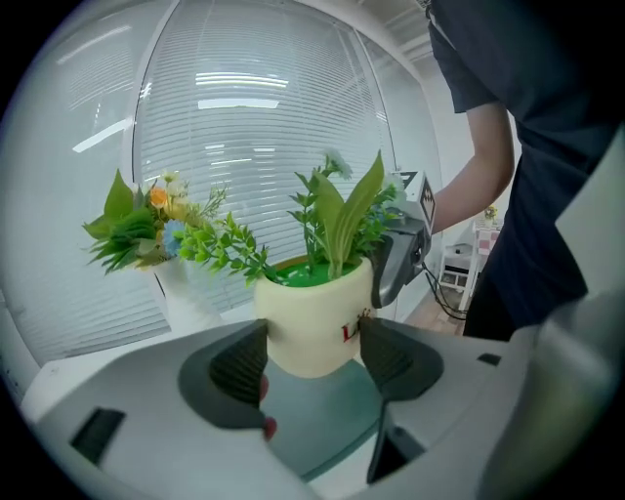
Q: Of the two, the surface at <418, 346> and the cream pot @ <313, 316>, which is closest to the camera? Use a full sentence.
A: In the depth comparison of the surface at <418, 346> and the cream pot @ <313, 316>, the closer one is the surface at <418, 346>.
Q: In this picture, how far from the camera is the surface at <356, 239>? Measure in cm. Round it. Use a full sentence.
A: The z-distance from the camera to the surface at <356, 239> is 10 cm.
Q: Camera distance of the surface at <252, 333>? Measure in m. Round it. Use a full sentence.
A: In this image, the depth of the surface at <252, 333> is roughly 0.07 m.
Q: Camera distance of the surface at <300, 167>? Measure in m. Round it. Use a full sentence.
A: The depth of the surface at <300, 167> is 0.41 m.
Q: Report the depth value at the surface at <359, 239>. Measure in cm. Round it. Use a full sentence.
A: The depth of the surface at <359, 239> is 10 cm.
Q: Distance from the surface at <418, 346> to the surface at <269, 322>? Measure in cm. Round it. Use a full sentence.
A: Going straight from the surface at <269, 322> to the surface at <418, 346> covers 8 cm.
